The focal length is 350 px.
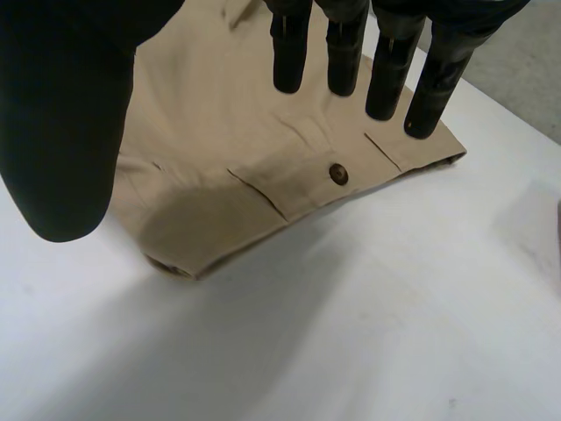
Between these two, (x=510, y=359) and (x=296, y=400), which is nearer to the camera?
(x=296, y=400)

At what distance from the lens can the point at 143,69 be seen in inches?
11.29

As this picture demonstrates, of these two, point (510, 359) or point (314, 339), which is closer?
point (314, 339)

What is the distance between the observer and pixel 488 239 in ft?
1.068

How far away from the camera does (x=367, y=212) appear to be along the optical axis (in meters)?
0.288

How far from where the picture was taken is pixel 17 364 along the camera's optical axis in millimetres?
144

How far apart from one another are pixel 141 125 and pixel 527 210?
0.412 meters

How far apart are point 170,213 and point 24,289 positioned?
0.084 meters

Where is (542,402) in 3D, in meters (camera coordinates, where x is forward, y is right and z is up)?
(0.227, 0.175, -0.129)

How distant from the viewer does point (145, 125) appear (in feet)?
0.849

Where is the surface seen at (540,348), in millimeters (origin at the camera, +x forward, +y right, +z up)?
(258, 198, -106)

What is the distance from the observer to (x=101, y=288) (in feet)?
0.574

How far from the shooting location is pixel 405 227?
0.293 meters

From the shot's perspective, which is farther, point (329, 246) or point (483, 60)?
point (483, 60)

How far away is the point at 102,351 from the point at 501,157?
50.7cm

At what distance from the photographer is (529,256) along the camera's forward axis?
0.331m

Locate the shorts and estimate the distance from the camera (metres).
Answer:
[228, 158], 0.271 metres

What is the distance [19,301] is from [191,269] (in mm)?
81
